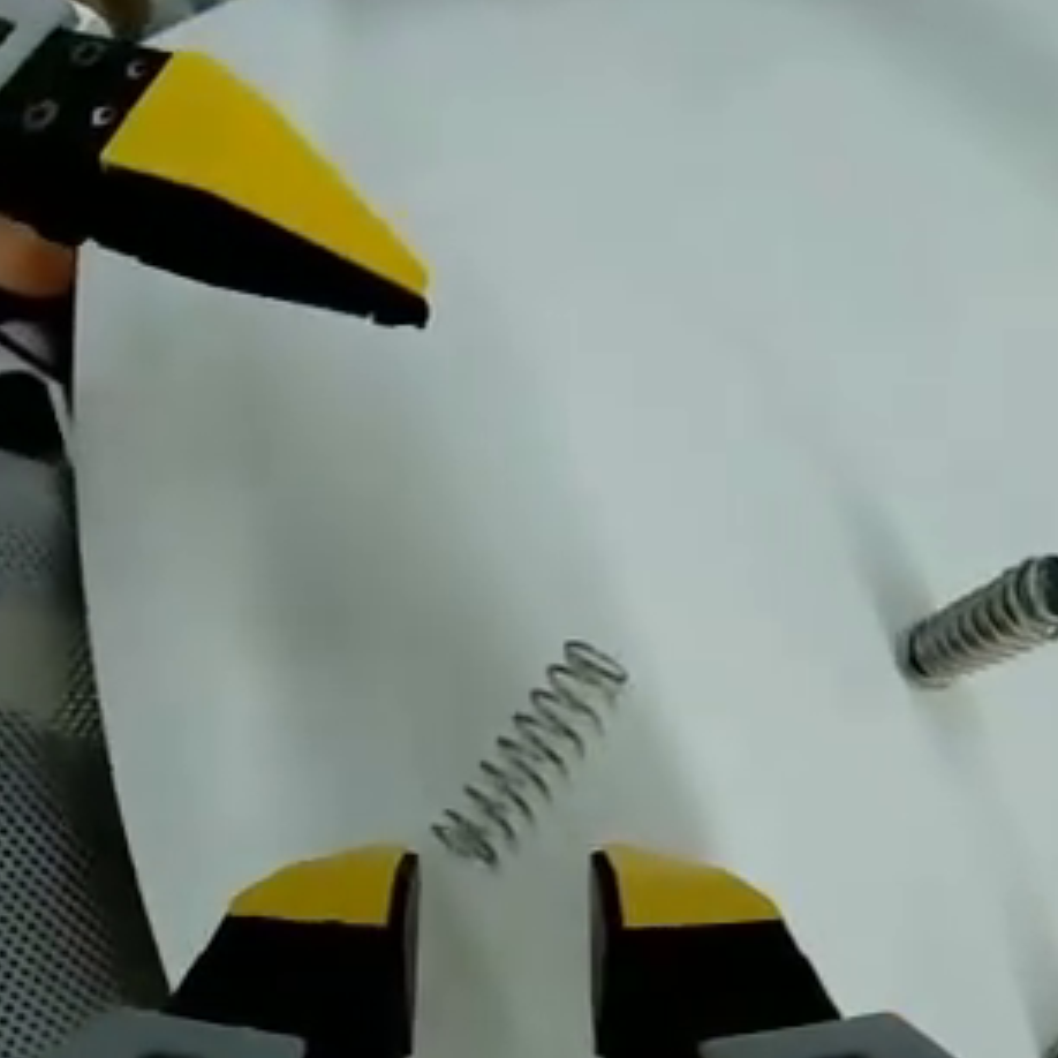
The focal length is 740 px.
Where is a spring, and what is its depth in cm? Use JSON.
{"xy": [561, 720], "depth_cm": 15.4}
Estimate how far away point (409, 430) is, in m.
0.187
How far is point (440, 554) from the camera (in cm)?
17.3
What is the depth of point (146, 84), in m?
0.074
